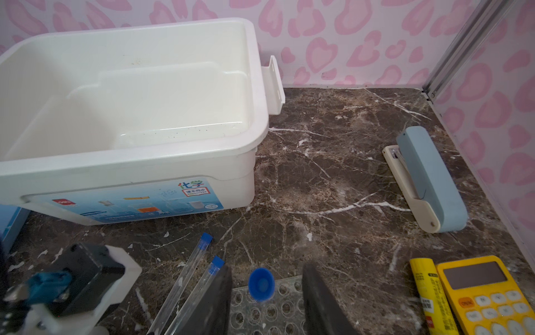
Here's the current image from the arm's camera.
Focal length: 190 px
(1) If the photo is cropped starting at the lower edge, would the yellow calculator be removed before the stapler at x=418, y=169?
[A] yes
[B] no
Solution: [A]
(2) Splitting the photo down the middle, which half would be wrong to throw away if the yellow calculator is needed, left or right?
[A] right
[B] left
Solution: [A]
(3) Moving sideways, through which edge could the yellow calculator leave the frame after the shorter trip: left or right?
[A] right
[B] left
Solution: [A]
